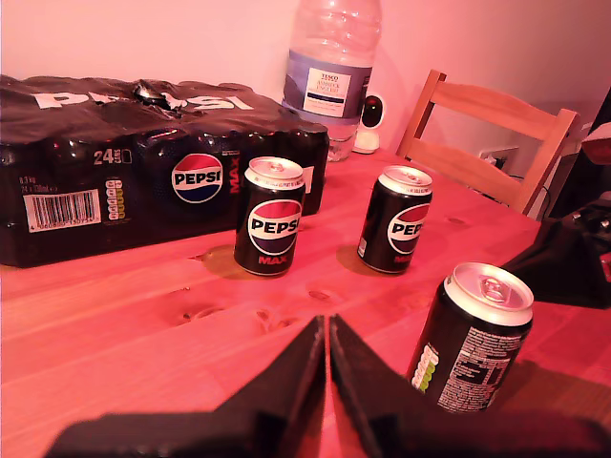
The camera sees point <154, 48> at a depth of 64 centimetres.
The camera sees point <578, 271> at a depth of 32 centimetres.
The camera sees point <398, 72> at a depth of 102 centimetres.
